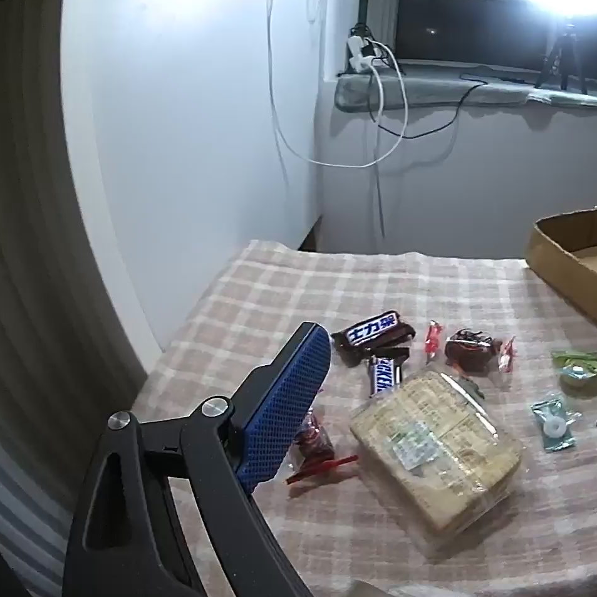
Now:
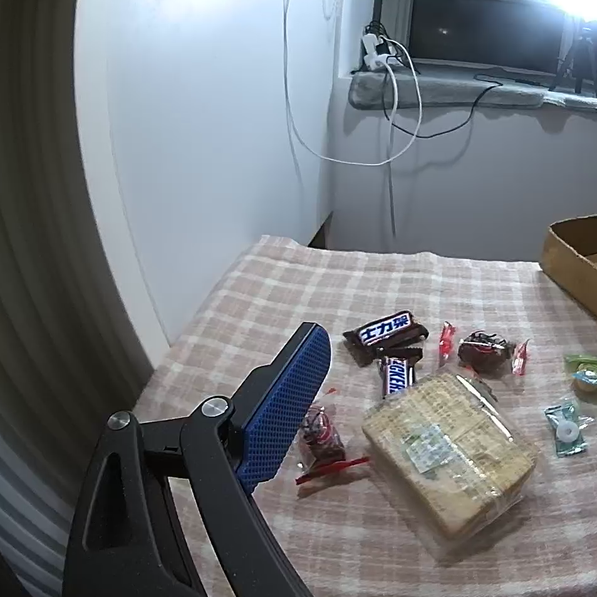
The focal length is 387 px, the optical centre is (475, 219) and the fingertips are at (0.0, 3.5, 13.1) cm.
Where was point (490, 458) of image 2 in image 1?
[475, 455]
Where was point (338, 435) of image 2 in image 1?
[327, 435]
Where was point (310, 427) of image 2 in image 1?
[299, 427]
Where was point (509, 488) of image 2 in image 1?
[495, 484]
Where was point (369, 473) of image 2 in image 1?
[358, 472]
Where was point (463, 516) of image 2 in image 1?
[449, 512]
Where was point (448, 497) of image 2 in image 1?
[434, 493]
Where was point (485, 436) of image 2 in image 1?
[470, 433]
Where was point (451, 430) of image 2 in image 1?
[436, 427]
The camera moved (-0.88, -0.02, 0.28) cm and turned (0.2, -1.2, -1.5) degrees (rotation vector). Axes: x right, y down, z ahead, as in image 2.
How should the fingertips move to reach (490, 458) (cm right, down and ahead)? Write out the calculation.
Match in image 1: (475, 455)
Lens distortion: too large to triangulate
Estimated depth ≈ 20.6 cm
Right of the camera ≈ 0.9 cm
Down from the camera ≈ 14.8 cm
Offset = (right, down, depth) − fingertips = (0.9, 14.8, 20.6) − (0.0, 3.5, 13.1) = (0.9, 11.3, 7.5) cm
Between the fingers? no
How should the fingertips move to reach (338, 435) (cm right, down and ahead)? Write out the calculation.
Match in image 1: (327, 435)
Lens distortion: too large to triangulate
Estimated depth ≈ 22.6 cm
Right of the camera ≈ -9.5 cm
Down from the camera ≈ 15.1 cm
Offset = (right, down, depth) − fingertips = (-9.5, 15.1, 22.6) − (0.0, 3.5, 13.1) = (-9.5, 11.6, 9.5) cm
Between the fingers? no
